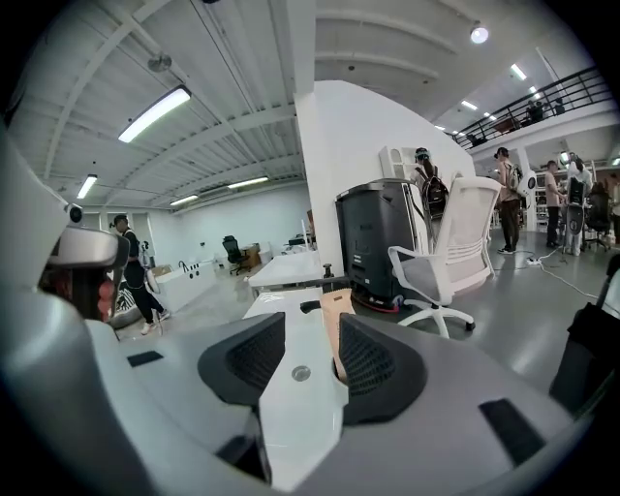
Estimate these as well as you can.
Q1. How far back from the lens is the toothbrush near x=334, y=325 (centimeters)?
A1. 17

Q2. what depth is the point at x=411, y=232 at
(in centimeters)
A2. 103

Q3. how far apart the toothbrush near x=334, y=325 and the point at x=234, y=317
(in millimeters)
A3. 2263

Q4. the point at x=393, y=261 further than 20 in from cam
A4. yes

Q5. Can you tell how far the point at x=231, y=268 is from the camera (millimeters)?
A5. 4486

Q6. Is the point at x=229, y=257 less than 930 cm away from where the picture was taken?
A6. yes

